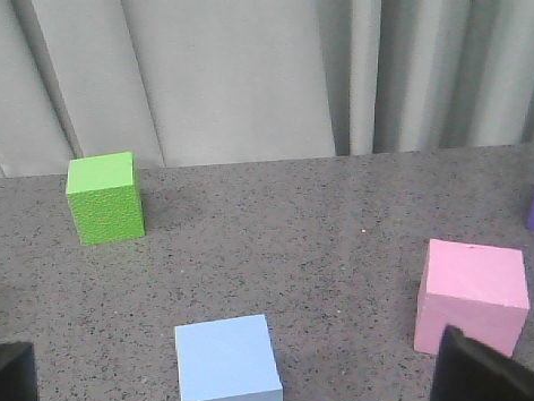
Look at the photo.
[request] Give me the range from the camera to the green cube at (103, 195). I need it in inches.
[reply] 19.6 in
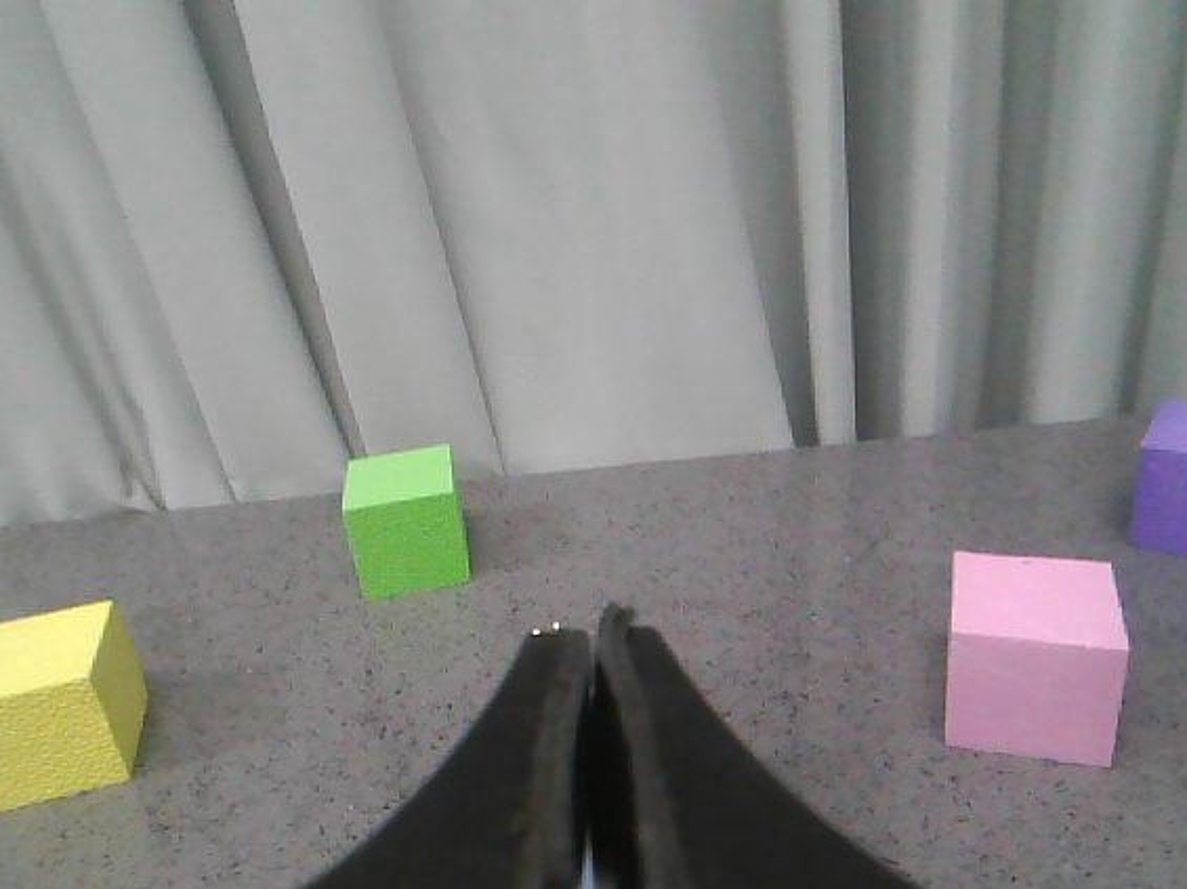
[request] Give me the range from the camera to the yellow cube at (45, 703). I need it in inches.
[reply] 17.3 in
